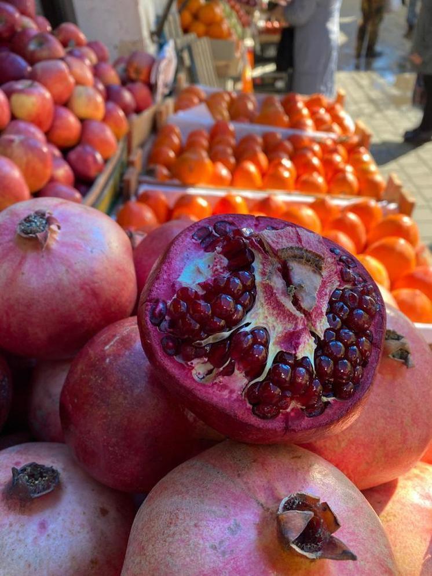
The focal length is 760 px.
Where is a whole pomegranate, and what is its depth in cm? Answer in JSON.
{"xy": [256, 519], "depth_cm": 32.4}
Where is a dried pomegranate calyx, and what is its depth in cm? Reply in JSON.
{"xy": [310, 528], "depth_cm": 31.1}
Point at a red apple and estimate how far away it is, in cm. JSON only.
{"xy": [30, 102], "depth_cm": 82.0}
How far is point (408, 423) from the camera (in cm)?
39.6
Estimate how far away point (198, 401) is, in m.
0.342
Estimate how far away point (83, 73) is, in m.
0.975
